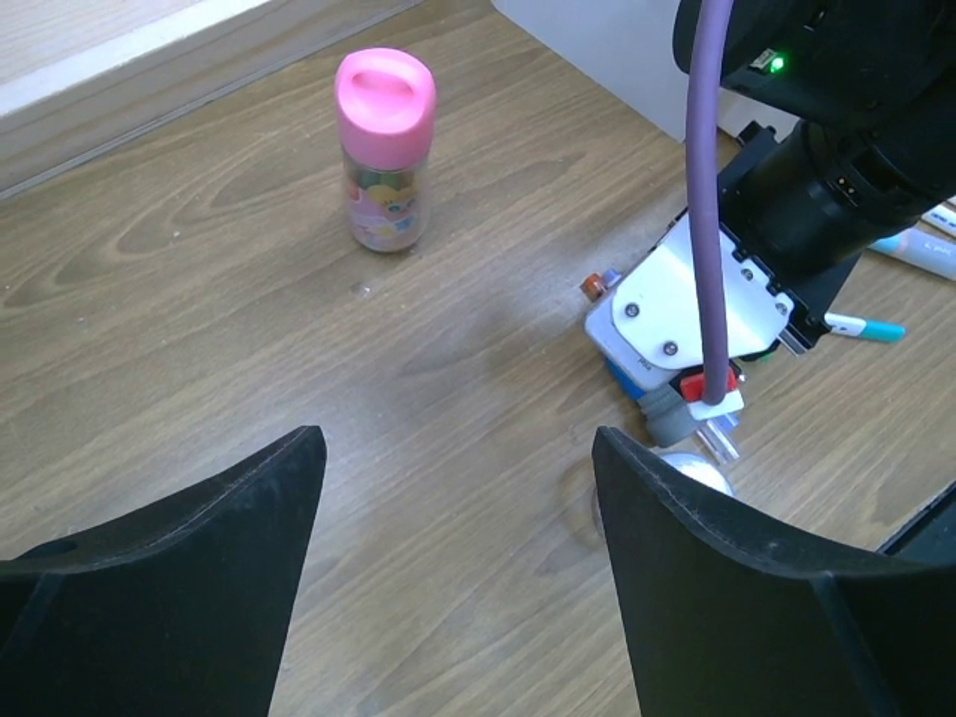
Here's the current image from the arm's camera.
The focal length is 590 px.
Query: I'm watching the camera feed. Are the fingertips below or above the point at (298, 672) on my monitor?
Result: Above.
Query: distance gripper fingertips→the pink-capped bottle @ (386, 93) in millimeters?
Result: 159 millimeters.
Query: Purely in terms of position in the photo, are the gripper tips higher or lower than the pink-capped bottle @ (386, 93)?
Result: Lower.
